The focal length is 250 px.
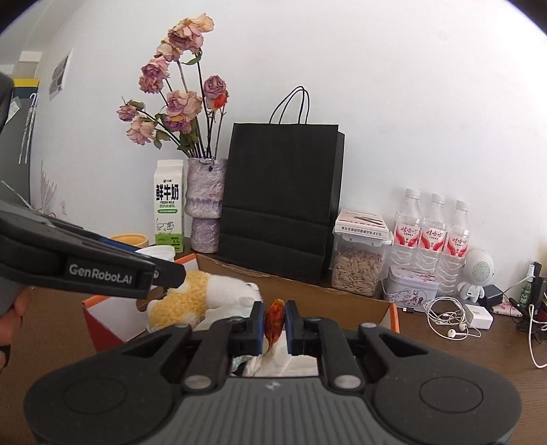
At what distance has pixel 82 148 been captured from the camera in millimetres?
993

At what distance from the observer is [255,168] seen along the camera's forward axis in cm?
53.1

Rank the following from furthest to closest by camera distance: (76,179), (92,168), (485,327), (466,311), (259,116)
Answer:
(76,179) > (92,168) > (259,116) > (466,311) > (485,327)

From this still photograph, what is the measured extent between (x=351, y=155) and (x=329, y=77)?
21.0cm

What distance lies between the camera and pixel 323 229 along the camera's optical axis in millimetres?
494

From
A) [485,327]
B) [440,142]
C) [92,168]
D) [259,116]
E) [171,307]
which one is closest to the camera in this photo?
[171,307]

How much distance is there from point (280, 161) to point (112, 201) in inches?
33.08

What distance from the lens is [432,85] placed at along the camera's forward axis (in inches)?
16.43

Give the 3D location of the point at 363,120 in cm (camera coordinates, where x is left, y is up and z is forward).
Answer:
(-20.6, 29.3, 51.1)

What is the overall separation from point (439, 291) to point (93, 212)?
1416 millimetres

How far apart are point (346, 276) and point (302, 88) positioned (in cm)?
43.7

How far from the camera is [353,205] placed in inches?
22.42

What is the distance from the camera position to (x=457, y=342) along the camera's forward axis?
1.067 ft

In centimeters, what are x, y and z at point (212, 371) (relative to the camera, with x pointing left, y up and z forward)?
(1.6, -3.3, 6.0)

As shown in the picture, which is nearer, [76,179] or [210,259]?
[210,259]

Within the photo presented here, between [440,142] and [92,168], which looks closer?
[440,142]

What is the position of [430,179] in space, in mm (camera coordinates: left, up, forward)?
(-353, 153, 481)

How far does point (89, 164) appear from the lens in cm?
98.2

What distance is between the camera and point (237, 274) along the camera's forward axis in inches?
15.51

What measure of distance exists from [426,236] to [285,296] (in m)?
0.336

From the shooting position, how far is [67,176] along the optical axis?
3.661 feet

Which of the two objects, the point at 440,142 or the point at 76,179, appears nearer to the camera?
the point at 440,142

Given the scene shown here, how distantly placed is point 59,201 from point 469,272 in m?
2.051
